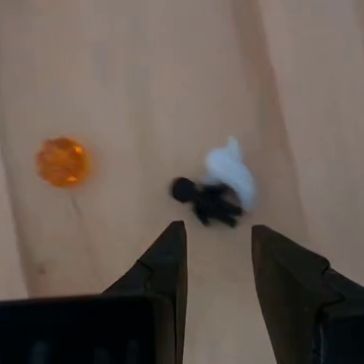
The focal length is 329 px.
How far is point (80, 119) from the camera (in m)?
0.160
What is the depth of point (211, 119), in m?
0.159
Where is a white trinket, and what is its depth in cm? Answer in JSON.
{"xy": [231, 174], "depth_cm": 15.6}
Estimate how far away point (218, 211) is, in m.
0.151
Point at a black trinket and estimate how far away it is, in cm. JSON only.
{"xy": [205, 198], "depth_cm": 15.1}
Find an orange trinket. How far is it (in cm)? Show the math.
Position in the image: (63, 161)
Edges: (36, 163), (89, 163)
Apparent span = 89 − 36 = 53 px
True span ≈ 2.4 cm
Depth = focal length × true span ÷ apparent span = 329 × 2.4 ÷ 53 = 14.9 cm
